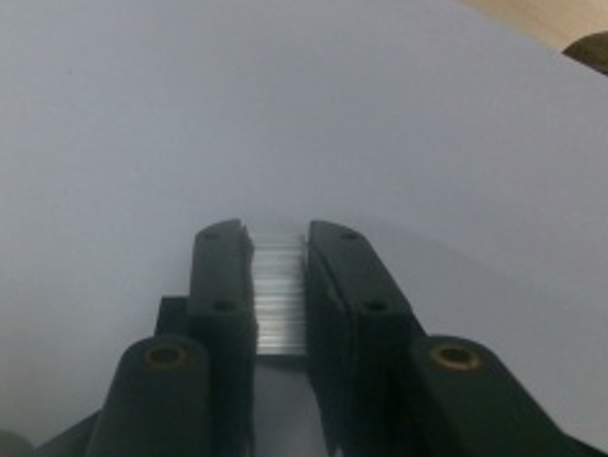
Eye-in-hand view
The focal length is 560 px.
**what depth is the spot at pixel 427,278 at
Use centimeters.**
12 centimetres.

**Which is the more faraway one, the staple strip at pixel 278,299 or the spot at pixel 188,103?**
The spot at pixel 188,103.

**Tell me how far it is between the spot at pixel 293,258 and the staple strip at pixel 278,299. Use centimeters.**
1 centimetre.

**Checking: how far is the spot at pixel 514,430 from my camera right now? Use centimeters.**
6 centimetres.

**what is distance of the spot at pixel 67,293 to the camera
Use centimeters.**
11 centimetres.

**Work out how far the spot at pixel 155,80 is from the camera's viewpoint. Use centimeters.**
13 centimetres.

